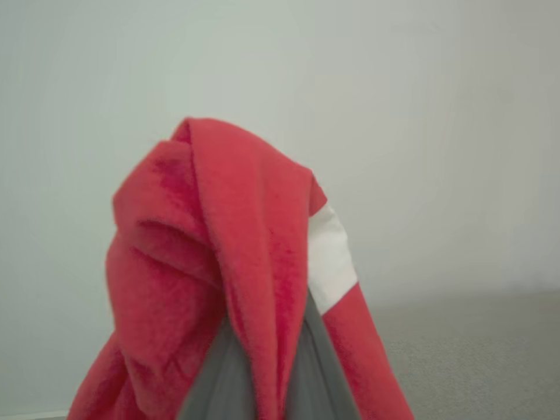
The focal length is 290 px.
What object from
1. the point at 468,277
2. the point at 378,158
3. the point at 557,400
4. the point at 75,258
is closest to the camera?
the point at 557,400

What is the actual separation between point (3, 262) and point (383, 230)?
2.289 feet

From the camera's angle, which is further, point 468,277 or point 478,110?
point 468,277

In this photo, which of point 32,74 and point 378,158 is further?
point 378,158

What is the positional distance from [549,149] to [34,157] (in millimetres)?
1044

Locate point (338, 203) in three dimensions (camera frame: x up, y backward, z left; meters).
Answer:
(0.013, -0.558, -0.113)

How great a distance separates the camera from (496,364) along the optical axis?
1.134 ft

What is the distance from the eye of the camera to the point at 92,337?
503 millimetres

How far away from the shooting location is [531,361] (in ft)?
1.141

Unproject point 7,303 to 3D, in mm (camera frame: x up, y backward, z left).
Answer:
(-161, -455, 476)

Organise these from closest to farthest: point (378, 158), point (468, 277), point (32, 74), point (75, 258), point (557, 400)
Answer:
point (557, 400), point (32, 74), point (75, 258), point (378, 158), point (468, 277)

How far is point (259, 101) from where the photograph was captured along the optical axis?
485 millimetres

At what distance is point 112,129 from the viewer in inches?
17.40

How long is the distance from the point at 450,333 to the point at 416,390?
152 mm

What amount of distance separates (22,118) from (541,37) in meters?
0.967

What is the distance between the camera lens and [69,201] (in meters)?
0.448

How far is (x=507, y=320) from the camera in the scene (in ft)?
1.472

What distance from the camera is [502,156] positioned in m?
0.628

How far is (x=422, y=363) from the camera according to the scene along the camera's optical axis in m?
0.354

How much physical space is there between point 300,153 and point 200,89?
193 millimetres

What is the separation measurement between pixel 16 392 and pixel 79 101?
567 millimetres

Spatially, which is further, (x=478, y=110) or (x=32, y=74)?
(x=478, y=110)

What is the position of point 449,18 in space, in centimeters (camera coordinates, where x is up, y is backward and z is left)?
(34.8, -52.7, -30.8)
